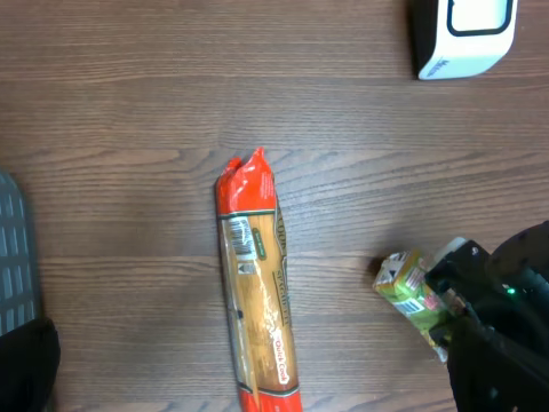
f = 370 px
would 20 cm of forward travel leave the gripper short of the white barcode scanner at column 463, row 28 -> yes
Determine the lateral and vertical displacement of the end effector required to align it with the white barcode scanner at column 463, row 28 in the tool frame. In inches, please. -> 9.1 in right and 2.8 in up
